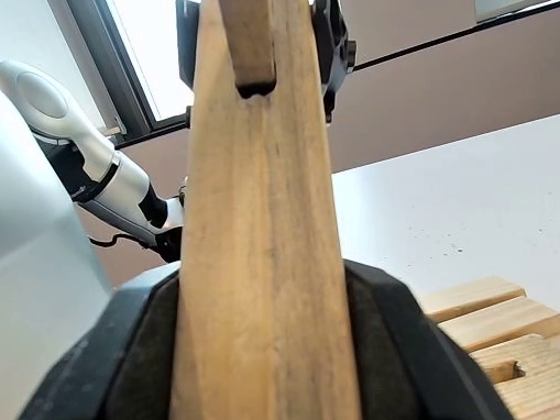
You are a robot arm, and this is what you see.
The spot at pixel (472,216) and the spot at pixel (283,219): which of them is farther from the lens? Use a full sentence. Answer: Of the pair the spot at pixel (472,216) and the spot at pixel (283,219), the one farther out is the spot at pixel (472,216).
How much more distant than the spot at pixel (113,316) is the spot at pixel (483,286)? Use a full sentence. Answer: Taking the spot at pixel (113,316) as the reference, the spot at pixel (483,286) is farther away by 249 mm.
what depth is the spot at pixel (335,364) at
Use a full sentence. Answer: From the lens, the spot at pixel (335,364) is about 68 mm away.
